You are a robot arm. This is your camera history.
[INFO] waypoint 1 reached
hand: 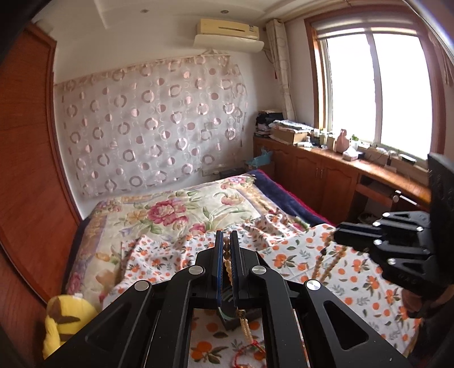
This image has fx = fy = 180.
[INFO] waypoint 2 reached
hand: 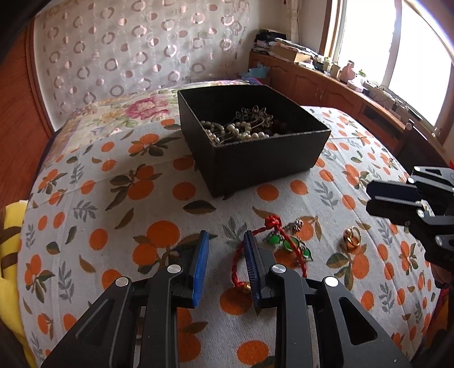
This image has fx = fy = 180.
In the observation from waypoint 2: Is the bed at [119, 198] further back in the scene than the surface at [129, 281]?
Yes

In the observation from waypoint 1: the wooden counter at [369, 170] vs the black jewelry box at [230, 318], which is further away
The wooden counter

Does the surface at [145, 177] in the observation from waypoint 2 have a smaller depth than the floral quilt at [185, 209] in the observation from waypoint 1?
Yes

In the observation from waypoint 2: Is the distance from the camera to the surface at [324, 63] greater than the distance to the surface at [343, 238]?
Yes

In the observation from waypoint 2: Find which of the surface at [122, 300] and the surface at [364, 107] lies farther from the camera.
The surface at [364, 107]

